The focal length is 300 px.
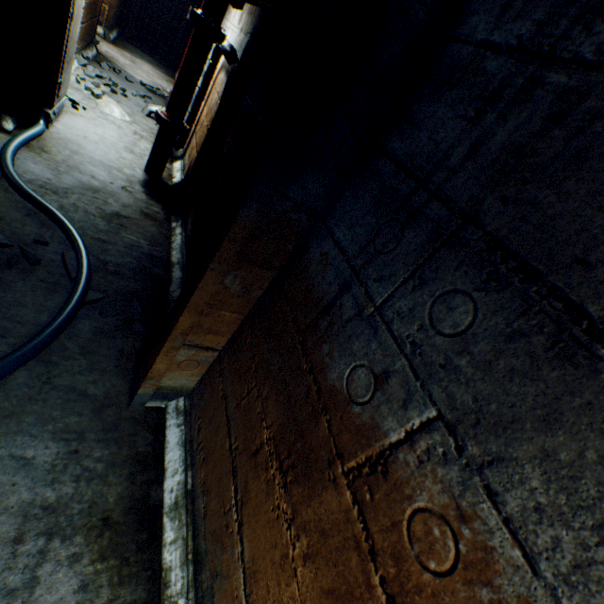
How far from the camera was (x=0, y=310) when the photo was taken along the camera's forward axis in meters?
1.81

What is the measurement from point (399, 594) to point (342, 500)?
0.22 m

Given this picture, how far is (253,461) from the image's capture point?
3.95ft

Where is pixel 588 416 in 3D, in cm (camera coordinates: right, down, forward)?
(47, 19, 49)

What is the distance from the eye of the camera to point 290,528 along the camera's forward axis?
959 millimetres

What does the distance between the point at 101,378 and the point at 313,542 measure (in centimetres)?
163

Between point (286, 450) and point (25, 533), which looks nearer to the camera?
point (286, 450)

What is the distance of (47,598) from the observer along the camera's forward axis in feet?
3.89

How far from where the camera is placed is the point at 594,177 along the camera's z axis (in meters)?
0.56

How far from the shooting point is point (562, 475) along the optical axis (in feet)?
1.65

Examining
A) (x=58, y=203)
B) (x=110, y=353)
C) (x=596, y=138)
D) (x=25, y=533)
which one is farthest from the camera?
(x=58, y=203)

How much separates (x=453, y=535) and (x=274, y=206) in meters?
1.10

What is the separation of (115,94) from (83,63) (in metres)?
0.56

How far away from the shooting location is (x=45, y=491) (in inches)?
54.7

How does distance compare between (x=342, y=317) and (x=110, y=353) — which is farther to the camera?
(x=110, y=353)

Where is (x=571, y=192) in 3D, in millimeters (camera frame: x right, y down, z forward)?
(522, -211, 585)

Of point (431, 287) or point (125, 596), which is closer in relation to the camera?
point (431, 287)

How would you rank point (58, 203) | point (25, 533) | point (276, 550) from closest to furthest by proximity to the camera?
point (276, 550), point (25, 533), point (58, 203)

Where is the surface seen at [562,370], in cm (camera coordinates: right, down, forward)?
(46, 12, 53)

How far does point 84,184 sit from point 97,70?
3562 mm

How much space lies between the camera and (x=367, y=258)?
3.22 feet

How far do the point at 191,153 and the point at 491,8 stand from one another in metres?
4.04

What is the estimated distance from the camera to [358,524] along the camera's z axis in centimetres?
78
